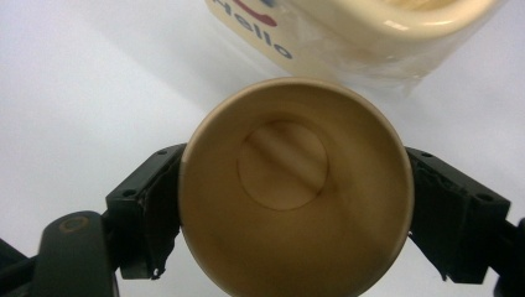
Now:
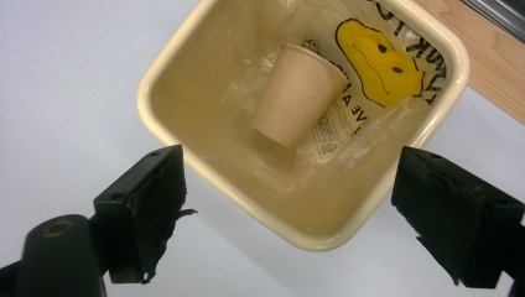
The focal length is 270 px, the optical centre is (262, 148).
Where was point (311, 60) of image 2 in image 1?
out of view
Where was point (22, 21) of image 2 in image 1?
out of view
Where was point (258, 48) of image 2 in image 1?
out of view
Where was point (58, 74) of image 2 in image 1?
out of view
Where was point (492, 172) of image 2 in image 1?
out of view
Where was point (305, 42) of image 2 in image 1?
out of view
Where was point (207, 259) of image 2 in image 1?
hidden
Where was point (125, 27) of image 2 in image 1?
out of view
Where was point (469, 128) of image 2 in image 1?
out of view
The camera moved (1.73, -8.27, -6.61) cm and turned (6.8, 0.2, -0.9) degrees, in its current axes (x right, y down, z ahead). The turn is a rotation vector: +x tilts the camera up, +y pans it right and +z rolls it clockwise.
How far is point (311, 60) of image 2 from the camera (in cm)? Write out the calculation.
Match in image 1: out of view, so can't triangulate
Depth ≈ 22.9 cm
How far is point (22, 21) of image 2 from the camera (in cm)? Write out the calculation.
Match in image 1: out of view, so can't triangulate
Depth ≈ 31.6 cm
